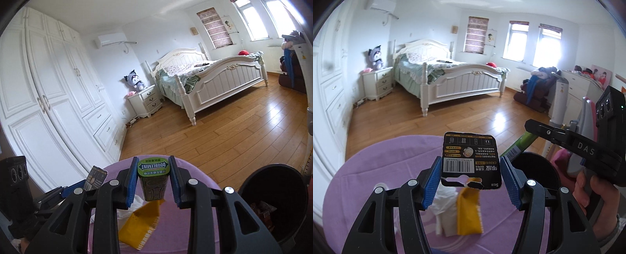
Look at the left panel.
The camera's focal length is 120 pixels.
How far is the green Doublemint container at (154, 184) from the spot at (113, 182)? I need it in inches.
Roughly 2 inches
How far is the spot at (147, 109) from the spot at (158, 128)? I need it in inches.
Roughly 34 inches
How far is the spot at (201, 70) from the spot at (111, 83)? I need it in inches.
Roughly 79 inches
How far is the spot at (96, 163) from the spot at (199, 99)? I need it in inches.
Roughly 57 inches
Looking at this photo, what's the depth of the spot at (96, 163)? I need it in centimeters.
Roughly 108 centimeters
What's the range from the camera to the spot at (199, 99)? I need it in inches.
Roughly 58 inches
